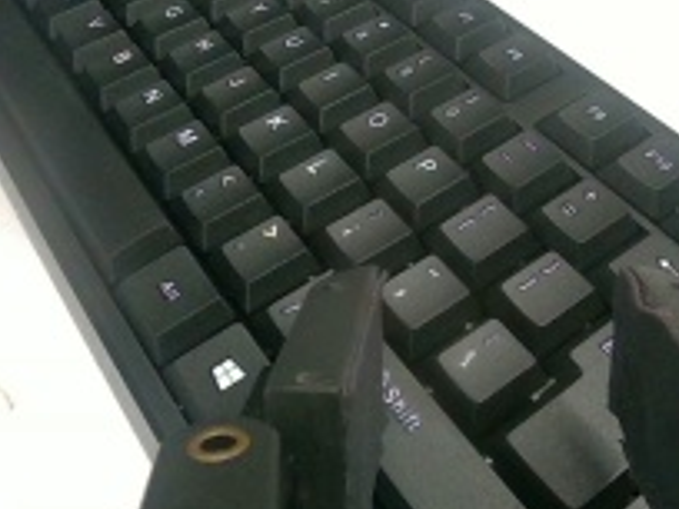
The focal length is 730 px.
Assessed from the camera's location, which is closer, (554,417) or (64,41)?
(554,417)

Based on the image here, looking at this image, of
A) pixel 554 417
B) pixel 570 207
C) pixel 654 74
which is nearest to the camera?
pixel 554 417

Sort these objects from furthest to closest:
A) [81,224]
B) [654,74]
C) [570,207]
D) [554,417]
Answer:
[654,74] > [81,224] > [570,207] > [554,417]

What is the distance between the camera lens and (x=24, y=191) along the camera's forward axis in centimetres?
17.9

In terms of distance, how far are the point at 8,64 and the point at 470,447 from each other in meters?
0.16

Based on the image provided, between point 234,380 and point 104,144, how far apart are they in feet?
0.24

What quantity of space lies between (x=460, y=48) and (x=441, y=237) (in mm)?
62

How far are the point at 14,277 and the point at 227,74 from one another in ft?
0.23

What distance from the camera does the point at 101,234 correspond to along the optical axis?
0.16 m

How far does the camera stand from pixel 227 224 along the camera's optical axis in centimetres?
15.7

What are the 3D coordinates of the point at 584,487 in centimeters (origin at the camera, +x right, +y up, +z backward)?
(3.9, -3.7, -11.0)

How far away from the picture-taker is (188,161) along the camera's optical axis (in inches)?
6.61

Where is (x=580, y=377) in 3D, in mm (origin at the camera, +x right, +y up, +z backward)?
(42, -22, -122)

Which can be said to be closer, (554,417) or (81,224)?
(554,417)

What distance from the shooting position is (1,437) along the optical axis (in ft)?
0.51

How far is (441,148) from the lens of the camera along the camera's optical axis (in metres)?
0.17

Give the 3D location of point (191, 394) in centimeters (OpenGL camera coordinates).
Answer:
(-2.6, -2.5, -13.3)

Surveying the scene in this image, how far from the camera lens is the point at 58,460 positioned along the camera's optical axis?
0.15 metres

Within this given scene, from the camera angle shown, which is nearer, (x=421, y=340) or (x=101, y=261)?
(x=421, y=340)

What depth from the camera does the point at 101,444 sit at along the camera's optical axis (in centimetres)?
15.0

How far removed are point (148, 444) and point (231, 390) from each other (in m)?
0.03

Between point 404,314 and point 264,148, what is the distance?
0.06 m

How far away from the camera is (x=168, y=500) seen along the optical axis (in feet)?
0.21
